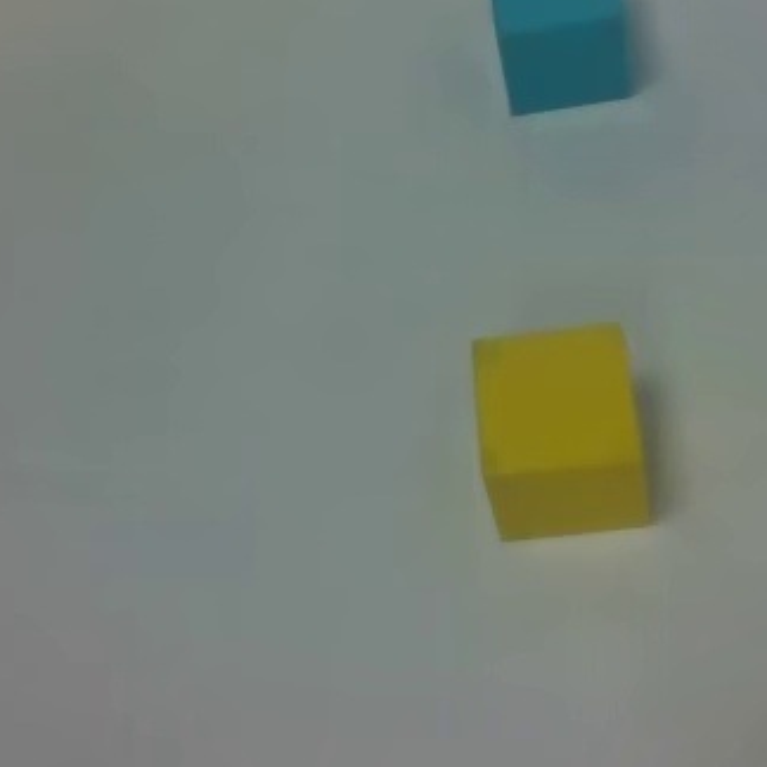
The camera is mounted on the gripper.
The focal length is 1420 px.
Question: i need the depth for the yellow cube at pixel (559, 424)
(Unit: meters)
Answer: 0.346 meters

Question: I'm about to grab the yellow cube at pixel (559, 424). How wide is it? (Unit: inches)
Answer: 1.5 inches

